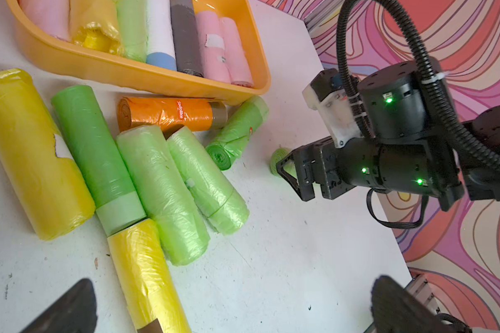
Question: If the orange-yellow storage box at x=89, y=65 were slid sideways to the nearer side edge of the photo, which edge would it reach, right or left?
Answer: Left.

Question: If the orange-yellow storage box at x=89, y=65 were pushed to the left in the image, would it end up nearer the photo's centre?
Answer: No.

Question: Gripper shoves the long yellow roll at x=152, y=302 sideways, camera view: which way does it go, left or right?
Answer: Left.

